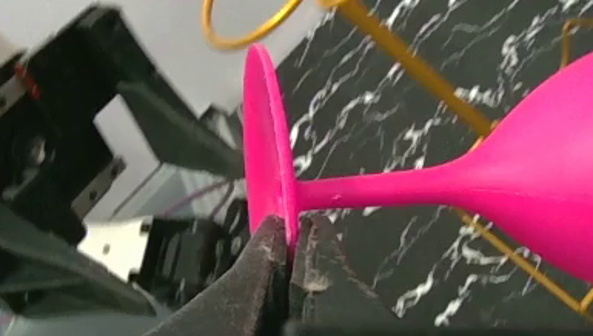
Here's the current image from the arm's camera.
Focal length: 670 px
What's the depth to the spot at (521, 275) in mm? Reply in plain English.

Its depth is about 514 millimetres.

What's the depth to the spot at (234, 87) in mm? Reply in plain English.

Its depth is about 878 millimetres.

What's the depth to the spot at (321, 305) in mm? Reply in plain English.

Its depth is about 91 millimetres.

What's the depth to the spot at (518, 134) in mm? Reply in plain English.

Its depth is about 164 millimetres.

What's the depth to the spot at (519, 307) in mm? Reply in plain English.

Its depth is about 503 millimetres.

